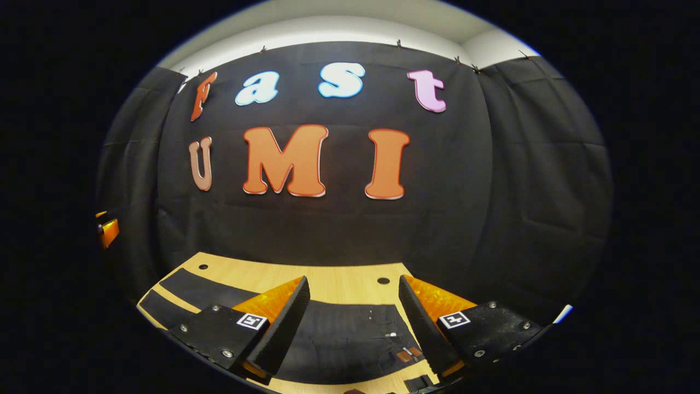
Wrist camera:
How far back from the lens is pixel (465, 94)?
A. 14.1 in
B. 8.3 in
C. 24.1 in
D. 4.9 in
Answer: C
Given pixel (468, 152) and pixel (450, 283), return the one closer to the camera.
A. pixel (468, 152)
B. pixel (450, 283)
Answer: A
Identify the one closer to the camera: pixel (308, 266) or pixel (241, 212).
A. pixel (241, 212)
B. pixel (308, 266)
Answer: A
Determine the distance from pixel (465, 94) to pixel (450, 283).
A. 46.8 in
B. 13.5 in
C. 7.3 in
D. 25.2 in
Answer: A
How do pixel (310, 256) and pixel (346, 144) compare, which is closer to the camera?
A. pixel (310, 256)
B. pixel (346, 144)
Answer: B
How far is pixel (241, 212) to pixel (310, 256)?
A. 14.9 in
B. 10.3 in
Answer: A
